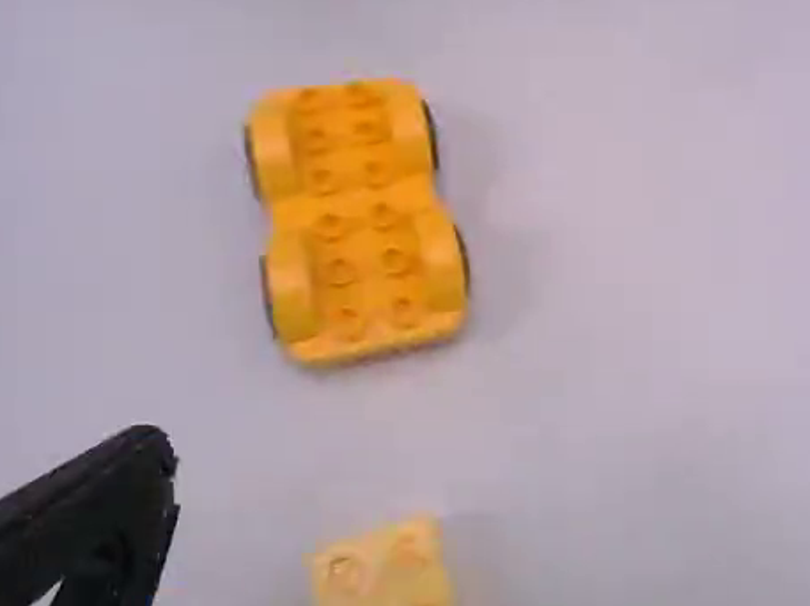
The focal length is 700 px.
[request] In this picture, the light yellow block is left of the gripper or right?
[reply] left
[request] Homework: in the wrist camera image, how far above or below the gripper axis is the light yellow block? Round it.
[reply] down by 3 inches
